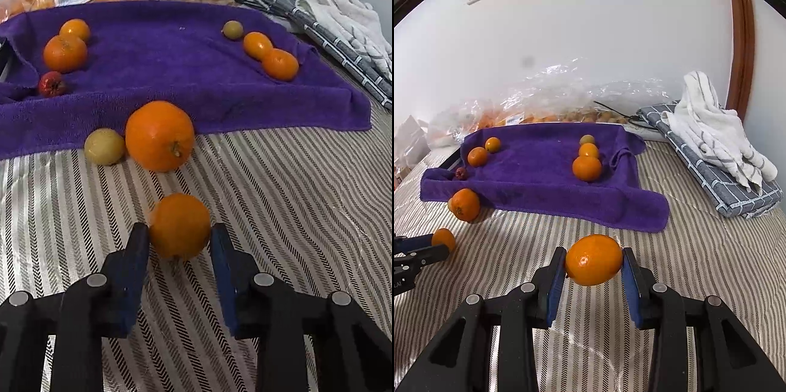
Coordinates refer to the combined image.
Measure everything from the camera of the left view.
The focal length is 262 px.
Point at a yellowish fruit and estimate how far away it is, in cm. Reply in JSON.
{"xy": [104, 146], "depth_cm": 14.8}
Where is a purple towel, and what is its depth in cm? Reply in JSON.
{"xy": [148, 69], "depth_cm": 22.8}
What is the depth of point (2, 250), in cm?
11.4
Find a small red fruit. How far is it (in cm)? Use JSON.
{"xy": [52, 83], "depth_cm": 17.4}
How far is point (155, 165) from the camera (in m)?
0.15
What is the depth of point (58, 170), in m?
0.15
